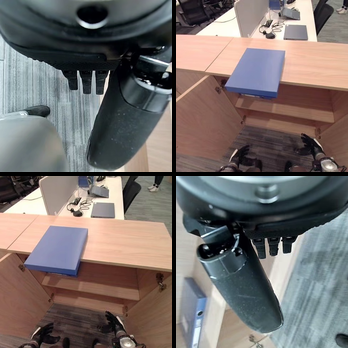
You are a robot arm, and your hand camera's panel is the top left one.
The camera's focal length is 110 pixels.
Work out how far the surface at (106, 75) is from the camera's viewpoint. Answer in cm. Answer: 13.6 cm
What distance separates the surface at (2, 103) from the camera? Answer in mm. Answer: 547 mm
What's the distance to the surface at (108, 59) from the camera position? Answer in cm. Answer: 6.3 cm
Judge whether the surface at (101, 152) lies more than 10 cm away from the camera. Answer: no
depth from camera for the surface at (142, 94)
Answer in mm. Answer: 51 mm
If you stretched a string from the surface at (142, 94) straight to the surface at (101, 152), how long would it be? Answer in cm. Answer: 5.2 cm
